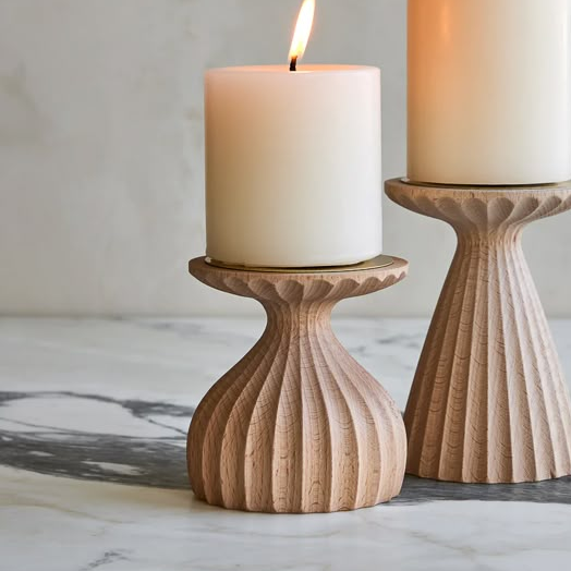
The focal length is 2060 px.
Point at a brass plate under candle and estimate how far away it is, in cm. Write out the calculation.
Location: (308, 270)
Edges: (210, 266), (391, 262)
Size in the image = √((391 − 210)² + (266 − 262)²) = 181 px
Real size ≈ 7.8 cm
Depth = focal length × real size ÷ size in the image = 2060 × 7.8 ÷ 181 = 88.8 cm
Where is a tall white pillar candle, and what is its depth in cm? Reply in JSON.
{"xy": [489, 9], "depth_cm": 91.9}
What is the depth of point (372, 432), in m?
0.880
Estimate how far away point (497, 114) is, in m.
0.921
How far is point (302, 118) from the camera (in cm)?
87.3
